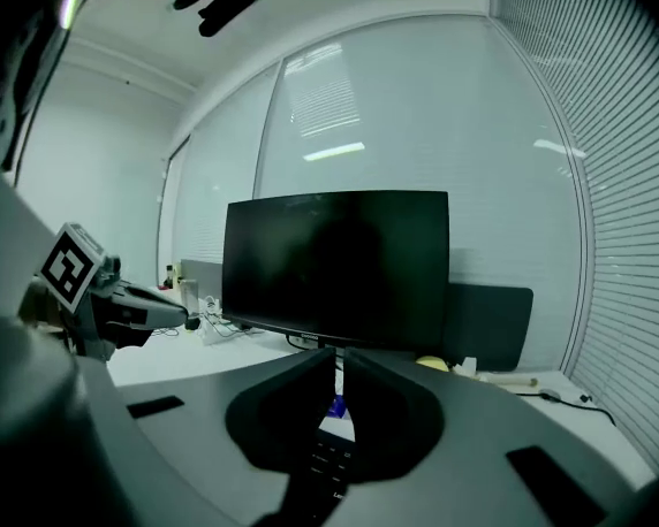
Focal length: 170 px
Q: How far into the scene is the spot at (485, 335), counting from the camera? Use cm. Tell me briefly.
A: It's about 33.4 centimetres away.
Q: How far into the scene is the spot at (256, 313), counting from the camera? Use cm. Tell me briefly.
A: It's about 46.4 centimetres away.
Q: How far into the scene is the spot at (500, 252), counting from the camera? Use cm. Tell me briefly.
A: It's about 35.7 centimetres away.
Q: How far into the scene is the spot at (384, 180), counting from the camera? Use cm. Tell me briefly.
A: It's about 51.3 centimetres away.
Q: How far into the scene is the spot at (478, 176), counting from the camera? Use cm. Tell me briefly.
A: It's about 37.4 centimetres away.
